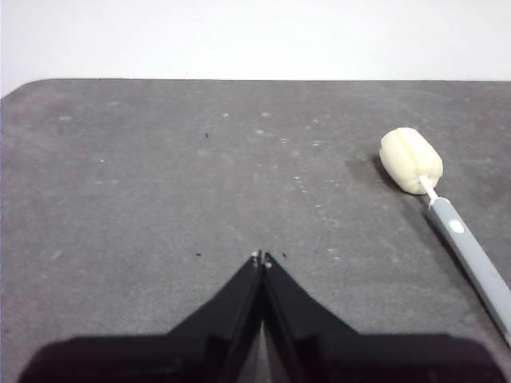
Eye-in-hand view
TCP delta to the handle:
Right 17 centimeters, then down 9 centimeters, then forward 12 centimeters.
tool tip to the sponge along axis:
26 centimeters.
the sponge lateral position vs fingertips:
Right 16 centimeters.
